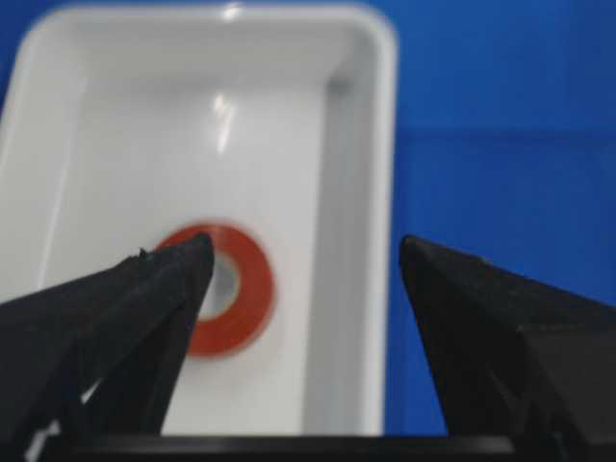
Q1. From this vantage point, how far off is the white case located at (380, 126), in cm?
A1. approx. 33.4 cm

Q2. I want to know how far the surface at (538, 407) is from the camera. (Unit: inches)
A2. approx. 3.4 in

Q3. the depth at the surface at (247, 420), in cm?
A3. approx. 32.9 cm

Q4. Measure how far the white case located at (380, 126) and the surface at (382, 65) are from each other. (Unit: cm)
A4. approx. 3.7 cm

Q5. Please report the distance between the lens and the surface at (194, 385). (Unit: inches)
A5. approx. 13.2 in

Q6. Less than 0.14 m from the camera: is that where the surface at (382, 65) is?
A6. no

